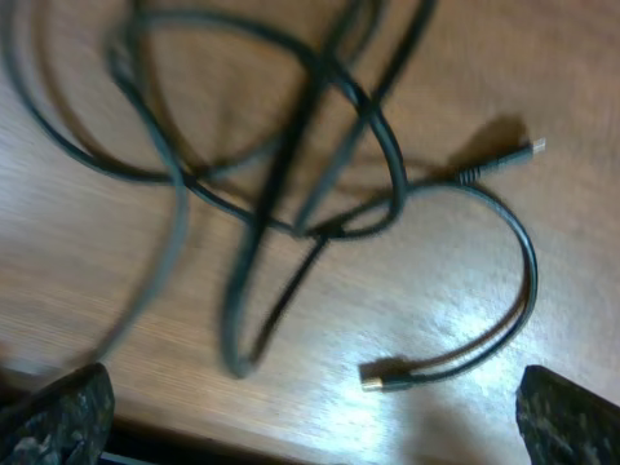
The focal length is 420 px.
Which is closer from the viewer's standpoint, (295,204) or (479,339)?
(295,204)

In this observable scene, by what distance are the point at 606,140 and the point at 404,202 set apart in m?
0.116

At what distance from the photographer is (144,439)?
0.285 m

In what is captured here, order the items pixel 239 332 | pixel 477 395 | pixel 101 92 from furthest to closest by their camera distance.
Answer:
pixel 477 395
pixel 239 332
pixel 101 92

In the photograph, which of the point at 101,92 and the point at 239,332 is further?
the point at 239,332

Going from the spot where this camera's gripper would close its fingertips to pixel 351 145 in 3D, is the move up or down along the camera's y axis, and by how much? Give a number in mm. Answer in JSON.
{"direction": "up", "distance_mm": 81}

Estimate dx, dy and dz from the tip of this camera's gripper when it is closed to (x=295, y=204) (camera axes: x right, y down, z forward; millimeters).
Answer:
(-9, -50, 140)

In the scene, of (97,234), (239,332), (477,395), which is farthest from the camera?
(477,395)

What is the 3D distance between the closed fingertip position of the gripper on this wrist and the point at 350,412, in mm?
208

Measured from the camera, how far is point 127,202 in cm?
23.2

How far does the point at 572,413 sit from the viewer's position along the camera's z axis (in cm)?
7.4

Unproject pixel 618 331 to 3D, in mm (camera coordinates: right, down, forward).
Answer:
(200, 64, 267)

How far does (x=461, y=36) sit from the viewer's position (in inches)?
8.26

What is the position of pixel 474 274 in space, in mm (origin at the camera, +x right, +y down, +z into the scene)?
(100, 25, 252)

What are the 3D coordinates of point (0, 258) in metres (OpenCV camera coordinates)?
(-0.177, 0.015, 0.241)

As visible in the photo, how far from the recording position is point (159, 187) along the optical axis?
231 mm

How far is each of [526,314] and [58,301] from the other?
286 millimetres

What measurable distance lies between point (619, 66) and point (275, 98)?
0.596 feet

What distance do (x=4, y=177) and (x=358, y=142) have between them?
0.630 feet

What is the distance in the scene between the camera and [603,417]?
0.221 ft

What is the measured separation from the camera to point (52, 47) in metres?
0.207

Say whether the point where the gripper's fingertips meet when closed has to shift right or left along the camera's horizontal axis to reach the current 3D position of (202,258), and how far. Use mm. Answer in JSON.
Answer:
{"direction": "left", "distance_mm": 64}

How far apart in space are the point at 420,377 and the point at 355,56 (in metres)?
0.199

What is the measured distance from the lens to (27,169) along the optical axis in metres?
0.226

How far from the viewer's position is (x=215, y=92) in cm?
21.6

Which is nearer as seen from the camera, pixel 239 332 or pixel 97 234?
pixel 97 234

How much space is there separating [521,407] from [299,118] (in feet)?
0.559
